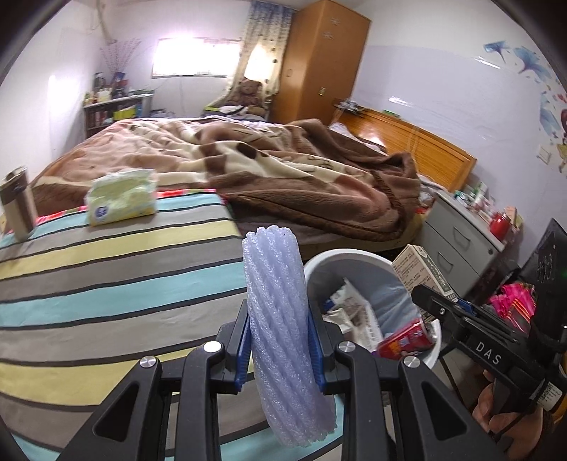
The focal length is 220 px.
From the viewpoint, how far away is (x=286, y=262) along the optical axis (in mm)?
110

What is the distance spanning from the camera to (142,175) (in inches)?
12.29

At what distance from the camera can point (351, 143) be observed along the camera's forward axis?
990 millimetres

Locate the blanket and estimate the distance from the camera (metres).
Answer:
(301, 177), 0.714 metres

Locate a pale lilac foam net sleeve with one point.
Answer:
(283,319)

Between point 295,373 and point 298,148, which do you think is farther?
point 298,148

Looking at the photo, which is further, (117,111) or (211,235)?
(117,111)

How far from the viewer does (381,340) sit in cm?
30.6

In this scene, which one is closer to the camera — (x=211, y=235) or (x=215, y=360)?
(x=215, y=360)

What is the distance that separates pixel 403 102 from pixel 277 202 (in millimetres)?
1567

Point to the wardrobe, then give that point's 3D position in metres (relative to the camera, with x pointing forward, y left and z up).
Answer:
[322, 64], at (1.427, -0.375, 1.684)

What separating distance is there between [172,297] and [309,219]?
0.423 m

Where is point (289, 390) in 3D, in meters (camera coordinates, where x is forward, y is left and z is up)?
(0.085, -0.004, -0.066)

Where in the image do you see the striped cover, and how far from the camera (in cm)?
(106,277), 21.6 cm

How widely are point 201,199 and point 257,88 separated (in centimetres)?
233.0

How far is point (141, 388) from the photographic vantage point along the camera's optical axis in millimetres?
49

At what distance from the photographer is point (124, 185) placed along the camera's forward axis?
29.7cm

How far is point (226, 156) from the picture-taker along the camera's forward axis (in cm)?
63.5

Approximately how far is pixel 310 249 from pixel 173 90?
2.483 meters

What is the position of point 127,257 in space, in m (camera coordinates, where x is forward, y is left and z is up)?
(0.251, 0.217, -0.013)

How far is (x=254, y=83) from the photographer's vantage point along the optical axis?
192.1cm
